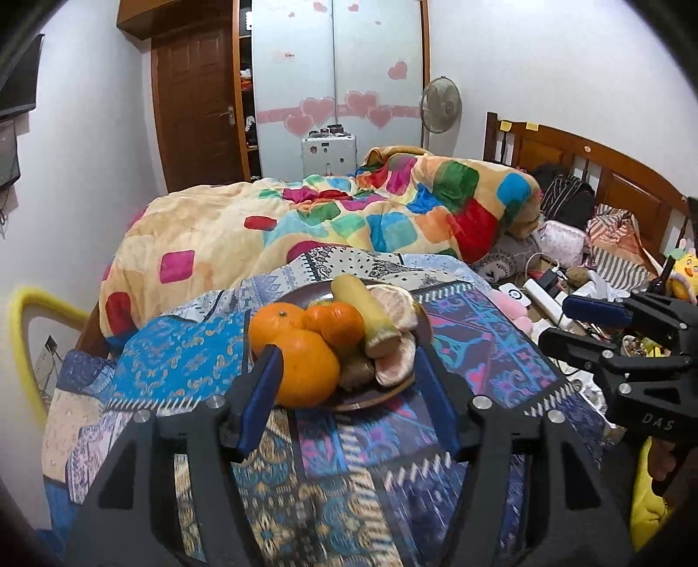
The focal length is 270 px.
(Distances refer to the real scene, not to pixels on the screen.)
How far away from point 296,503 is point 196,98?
2.832 meters

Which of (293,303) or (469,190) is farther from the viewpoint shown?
(469,190)

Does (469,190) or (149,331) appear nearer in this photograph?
(149,331)

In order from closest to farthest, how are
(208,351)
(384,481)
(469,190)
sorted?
1. (384,481)
2. (208,351)
3. (469,190)

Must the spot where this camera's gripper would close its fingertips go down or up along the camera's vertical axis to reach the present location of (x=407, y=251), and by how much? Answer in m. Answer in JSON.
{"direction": "up", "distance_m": 0.103}

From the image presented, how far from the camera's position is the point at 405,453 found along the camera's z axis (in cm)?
18.2

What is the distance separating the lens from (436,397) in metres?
0.086

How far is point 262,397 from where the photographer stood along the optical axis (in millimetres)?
86

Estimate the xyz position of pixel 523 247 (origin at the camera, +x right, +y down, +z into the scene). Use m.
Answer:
(0.528, -0.102, 0.689)

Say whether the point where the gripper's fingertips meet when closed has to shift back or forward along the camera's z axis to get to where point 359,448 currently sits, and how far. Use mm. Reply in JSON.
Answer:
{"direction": "forward", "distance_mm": 59}

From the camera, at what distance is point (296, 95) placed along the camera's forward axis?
5.332 feet

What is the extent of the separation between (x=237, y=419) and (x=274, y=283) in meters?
0.425

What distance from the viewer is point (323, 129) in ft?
5.406

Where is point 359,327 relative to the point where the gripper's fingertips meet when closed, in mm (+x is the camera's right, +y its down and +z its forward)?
(8, 2, 80)

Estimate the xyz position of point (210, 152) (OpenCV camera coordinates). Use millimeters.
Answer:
(-1327, -1227, 2100)

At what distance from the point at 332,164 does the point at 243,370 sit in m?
1.628

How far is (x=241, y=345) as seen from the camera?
0.293 meters

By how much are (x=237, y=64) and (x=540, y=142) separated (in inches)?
79.55

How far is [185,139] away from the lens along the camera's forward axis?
1.945 m

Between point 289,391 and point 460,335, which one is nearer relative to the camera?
point 289,391

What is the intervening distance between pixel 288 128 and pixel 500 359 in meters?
2.046

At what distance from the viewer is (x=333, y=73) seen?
1583 mm

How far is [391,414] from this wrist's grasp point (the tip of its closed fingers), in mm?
124

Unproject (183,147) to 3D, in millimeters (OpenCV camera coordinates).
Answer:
(-1610, -1290, 1981)

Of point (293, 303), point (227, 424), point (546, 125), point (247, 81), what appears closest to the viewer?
point (227, 424)

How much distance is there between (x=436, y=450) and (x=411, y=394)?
0.062 m

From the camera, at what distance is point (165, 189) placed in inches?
83.57
